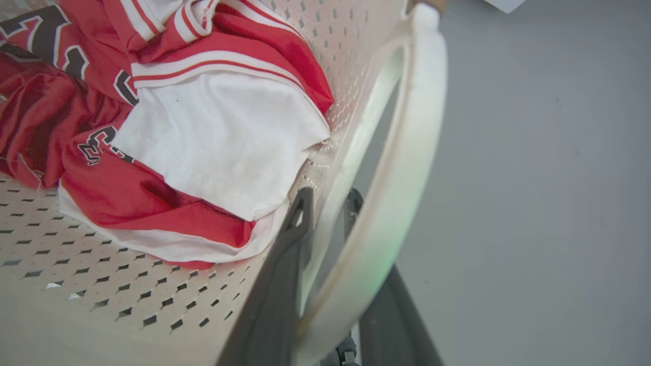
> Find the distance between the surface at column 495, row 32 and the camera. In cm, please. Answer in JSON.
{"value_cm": 41.6}
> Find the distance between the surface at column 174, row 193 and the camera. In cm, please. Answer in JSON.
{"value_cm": 19.0}
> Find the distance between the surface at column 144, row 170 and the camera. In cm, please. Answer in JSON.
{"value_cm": 18.1}
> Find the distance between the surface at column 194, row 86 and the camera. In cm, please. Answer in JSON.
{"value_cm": 18.0}
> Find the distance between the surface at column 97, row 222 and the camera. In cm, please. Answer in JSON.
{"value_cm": 18.1}
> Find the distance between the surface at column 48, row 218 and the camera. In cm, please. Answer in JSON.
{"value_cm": 17.2}
